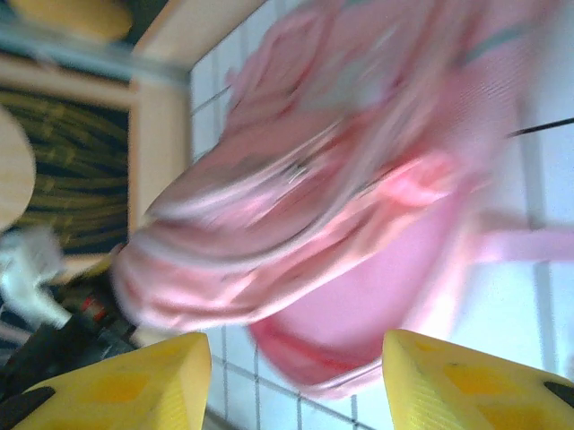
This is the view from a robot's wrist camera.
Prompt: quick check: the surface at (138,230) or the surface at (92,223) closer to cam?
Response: The surface at (138,230).

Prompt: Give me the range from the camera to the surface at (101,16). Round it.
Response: 61 centimeters.

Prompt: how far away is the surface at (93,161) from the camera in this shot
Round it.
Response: 69 centimeters.

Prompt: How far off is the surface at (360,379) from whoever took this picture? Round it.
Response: 32 centimeters.

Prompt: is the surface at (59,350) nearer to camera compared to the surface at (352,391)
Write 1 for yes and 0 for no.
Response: 1

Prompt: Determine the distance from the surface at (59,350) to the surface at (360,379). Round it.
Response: 25 centimeters.

